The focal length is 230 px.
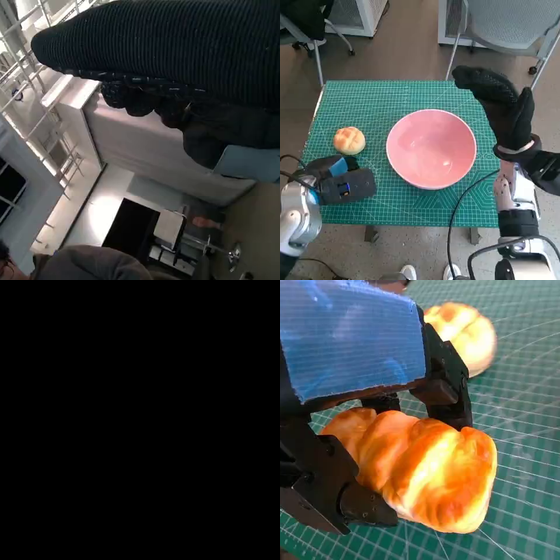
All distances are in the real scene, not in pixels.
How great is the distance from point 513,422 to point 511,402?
0.065ft

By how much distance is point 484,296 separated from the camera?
27.9 cm

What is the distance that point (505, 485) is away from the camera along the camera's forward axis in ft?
0.484

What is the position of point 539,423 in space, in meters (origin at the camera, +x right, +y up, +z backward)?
(0.088, -0.003, -0.165)

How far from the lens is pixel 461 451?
0.112 m

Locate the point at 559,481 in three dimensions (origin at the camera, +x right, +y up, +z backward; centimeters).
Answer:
(8.7, -3.8, -14.0)

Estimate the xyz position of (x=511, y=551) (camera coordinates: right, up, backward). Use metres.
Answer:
(0.052, -0.074, -0.126)

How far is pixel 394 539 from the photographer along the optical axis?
0.482 feet

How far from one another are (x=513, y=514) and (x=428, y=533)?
0.054 m

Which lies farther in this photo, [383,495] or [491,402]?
[491,402]

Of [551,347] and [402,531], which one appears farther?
[551,347]

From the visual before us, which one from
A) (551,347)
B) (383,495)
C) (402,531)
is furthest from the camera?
(551,347)

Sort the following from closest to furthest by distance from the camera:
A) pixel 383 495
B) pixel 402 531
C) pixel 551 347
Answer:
pixel 383 495 < pixel 402 531 < pixel 551 347

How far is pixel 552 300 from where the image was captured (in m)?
0.241

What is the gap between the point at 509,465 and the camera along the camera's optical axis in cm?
15.4

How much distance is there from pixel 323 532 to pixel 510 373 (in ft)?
0.640

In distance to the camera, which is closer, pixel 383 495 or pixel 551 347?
pixel 383 495

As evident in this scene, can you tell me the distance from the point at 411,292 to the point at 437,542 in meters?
0.329

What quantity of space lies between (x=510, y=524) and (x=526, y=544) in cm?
1.3

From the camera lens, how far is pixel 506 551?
0.127 m

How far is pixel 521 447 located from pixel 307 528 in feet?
0.544

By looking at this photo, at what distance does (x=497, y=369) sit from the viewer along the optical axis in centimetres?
20.6

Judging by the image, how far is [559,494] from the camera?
0.136 m
